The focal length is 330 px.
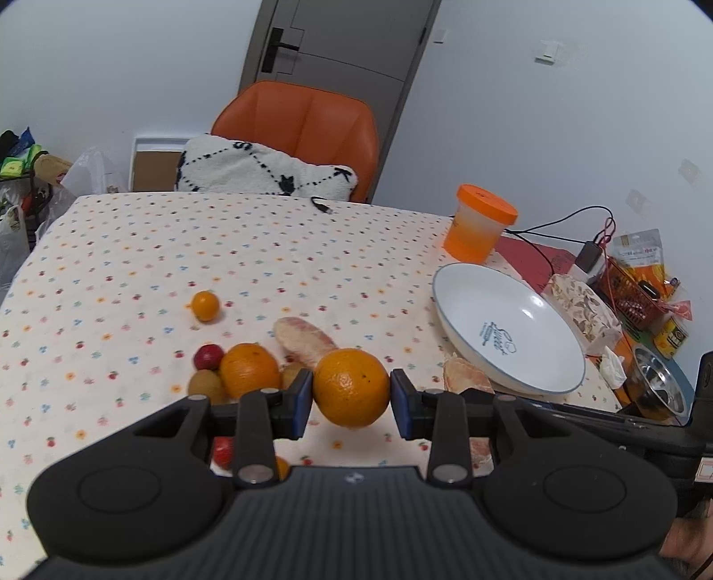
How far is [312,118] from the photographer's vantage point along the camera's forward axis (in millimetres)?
862

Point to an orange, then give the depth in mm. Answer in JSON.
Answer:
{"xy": [351, 387], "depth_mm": 138}

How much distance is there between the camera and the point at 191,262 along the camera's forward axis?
31.9 cm

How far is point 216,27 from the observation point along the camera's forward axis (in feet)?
3.423

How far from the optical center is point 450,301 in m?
0.372

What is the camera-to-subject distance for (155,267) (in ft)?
0.972

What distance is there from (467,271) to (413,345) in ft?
0.475

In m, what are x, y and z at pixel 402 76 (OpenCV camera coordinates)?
(0.267, -1.219, 1.520)

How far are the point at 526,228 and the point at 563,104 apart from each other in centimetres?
47.7

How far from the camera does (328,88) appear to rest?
145.1 cm

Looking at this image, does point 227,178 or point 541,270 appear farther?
point 227,178

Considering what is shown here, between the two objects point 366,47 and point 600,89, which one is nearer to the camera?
point 600,89

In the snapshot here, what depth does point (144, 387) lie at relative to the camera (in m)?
0.197

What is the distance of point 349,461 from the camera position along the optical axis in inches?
8.10

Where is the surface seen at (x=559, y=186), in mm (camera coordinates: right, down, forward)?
(673, -367, 896)

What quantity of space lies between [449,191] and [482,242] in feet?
3.278

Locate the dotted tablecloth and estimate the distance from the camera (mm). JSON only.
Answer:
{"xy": [178, 250], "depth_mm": 329}

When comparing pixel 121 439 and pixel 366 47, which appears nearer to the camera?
pixel 121 439

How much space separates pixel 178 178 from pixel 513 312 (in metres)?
0.819
